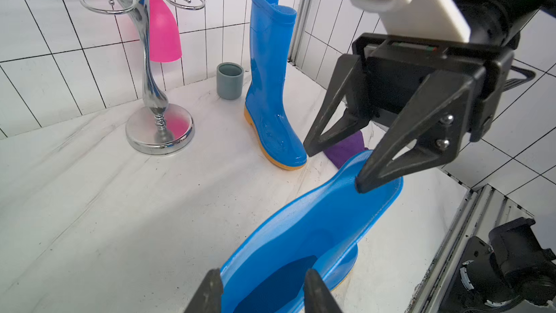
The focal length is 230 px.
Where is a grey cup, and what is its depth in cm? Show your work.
Position in the image: (229, 82)
Edge pixels: (216, 81), (243, 81)
Apparent size = 243 - 216 = 27 px
Actual size ≈ 7.1 cm
Distance from the camera = focal length × actual size / apparent size = 230 × 7.1 / 27 = 60.5 cm
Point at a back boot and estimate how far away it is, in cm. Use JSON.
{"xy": [268, 87], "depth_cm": 48.4}
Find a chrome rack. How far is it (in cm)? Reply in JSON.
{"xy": [150, 87], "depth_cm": 42.8}
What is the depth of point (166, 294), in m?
0.327
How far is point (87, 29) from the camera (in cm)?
44.8
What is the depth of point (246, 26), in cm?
68.6
